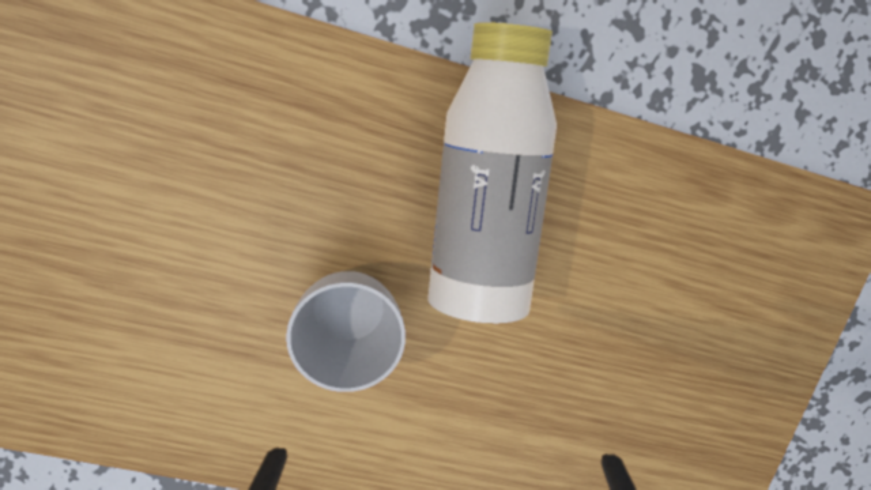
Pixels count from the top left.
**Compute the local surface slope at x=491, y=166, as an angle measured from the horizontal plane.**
16°

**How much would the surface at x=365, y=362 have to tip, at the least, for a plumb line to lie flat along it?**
10°

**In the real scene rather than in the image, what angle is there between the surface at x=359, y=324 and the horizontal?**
0°

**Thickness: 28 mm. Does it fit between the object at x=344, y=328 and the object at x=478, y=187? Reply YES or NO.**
NO

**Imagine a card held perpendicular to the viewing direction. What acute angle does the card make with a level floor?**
17°

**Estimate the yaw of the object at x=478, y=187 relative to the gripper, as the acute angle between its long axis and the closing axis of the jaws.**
85°

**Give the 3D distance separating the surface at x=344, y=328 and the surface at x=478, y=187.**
96 mm

